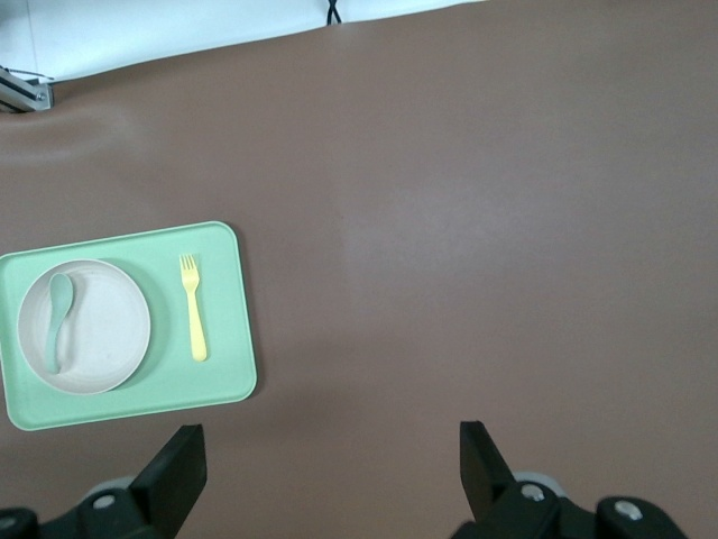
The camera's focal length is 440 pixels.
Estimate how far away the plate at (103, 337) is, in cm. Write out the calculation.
True size: about 19.9 cm
Edges: (84, 259), (84, 393)
Apparent size = 393 - 259 = 134 px
Distance from the camera = focal length * true size / apparent size = 440 * 19.9 / 134 = 65.3 cm
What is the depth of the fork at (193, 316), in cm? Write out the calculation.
True size: about 15.6 cm
Edges: (188, 256), (198, 361)
Apparent size = sqrt((198 - 188)^2 + (361 - 256)^2) = 105 px
Distance from the camera = focal length * true size / apparent size = 440 * 15.6 / 105 = 65.4 cm
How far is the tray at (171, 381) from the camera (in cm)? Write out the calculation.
True size: about 26.7 cm
Edges: (109, 238), (135, 414)
Apparent size = sqrt((135 - 109)^2 + (414 - 238)^2) = 178 px
Distance from the camera = focal length * true size / apparent size = 440 * 26.7 / 178 = 66.0 cm
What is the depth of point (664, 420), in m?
0.610
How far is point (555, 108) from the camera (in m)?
0.626
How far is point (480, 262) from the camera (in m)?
0.627
